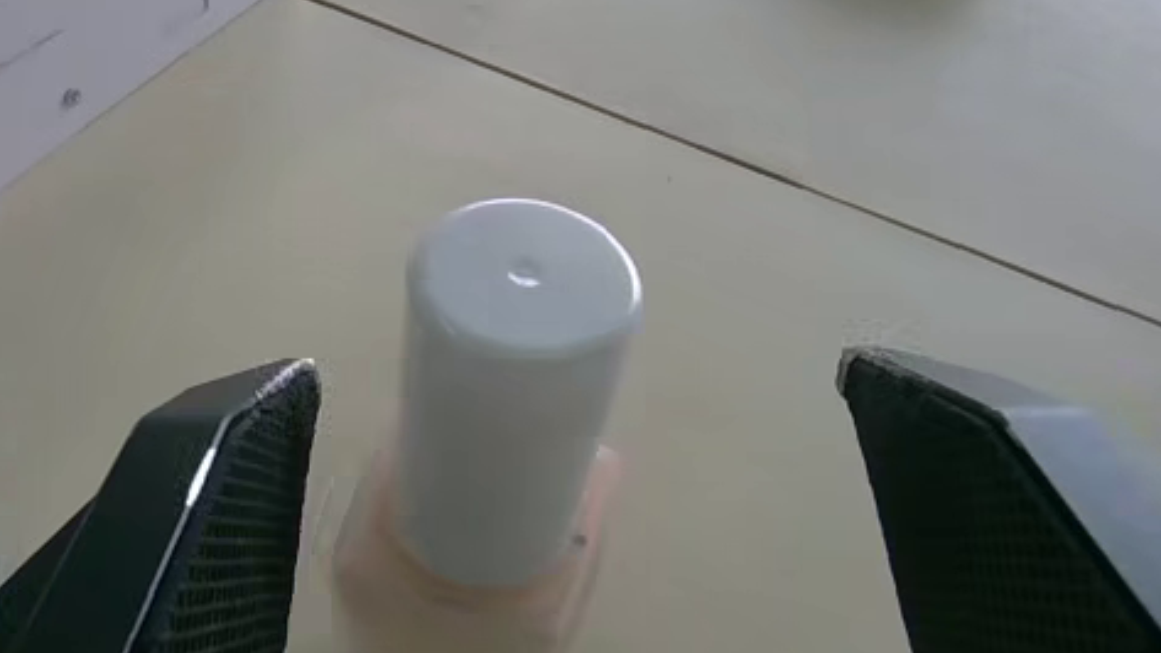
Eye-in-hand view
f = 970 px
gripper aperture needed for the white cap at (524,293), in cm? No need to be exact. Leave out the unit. 2
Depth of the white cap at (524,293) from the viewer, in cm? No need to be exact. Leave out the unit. 10
